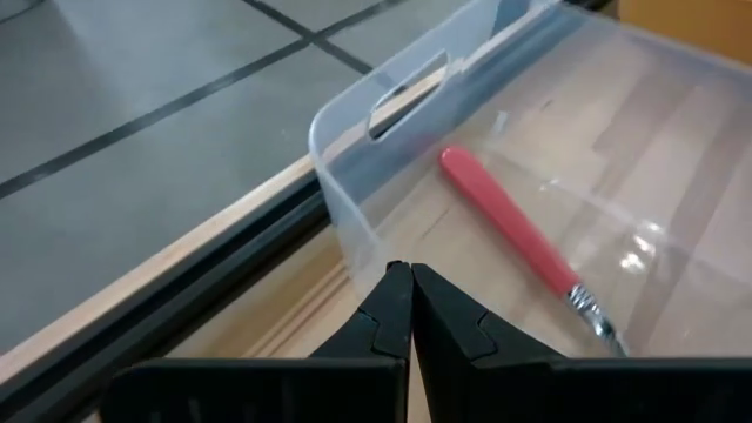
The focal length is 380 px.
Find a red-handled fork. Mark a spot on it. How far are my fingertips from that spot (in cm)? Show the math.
Where the fingertips would meet: pixel (414, 281), depth ≈ 11.0 cm
Red-handled fork: pixel (524, 240), depth ≈ 17.9 cm
Forward = object depth − fingertip depth = 17.9 − 11.0 = 6.9 cm
Right of the fingertips ≈ 5.9 cm
Down from the fingertips ≈ -0.7 cm
Straight-line distance = √(forward² + right² + down²) = √(6.9² + 5.9² + (-0.7)²) = 9.1 cm
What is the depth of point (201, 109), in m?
1.507
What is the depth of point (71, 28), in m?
1.818
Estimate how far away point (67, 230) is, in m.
1.163
